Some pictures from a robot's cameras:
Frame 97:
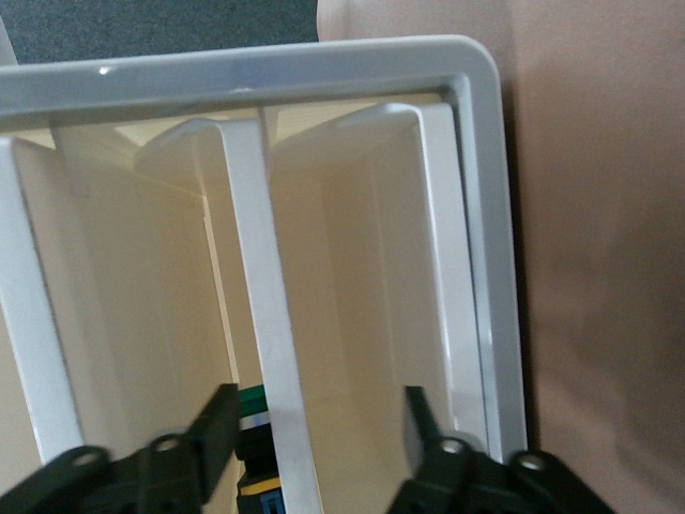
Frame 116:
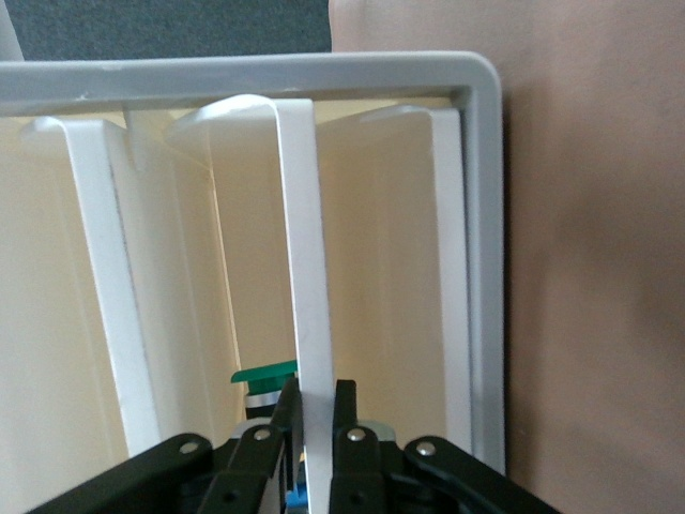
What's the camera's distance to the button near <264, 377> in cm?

Roughly 20.0 cm.

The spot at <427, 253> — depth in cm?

Roughly 19.5 cm.

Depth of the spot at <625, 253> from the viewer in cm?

Roughly 12.3 cm.

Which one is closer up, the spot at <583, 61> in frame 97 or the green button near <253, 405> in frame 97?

The spot at <583, 61> in frame 97.

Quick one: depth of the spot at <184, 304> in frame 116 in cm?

Roughly 20.1 cm.

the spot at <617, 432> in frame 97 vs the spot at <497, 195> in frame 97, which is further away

The spot at <497, 195> in frame 97.

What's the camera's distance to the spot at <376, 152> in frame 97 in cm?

Roughly 21.3 cm.

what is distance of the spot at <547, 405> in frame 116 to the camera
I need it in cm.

Roughly 16.5 cm.

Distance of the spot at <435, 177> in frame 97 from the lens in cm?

Roughly 14.6 cm.

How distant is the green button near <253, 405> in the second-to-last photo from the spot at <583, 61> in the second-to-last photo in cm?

Roughly 16.9 cm.

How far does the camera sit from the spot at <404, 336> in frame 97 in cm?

Roughly 21.5 cm.

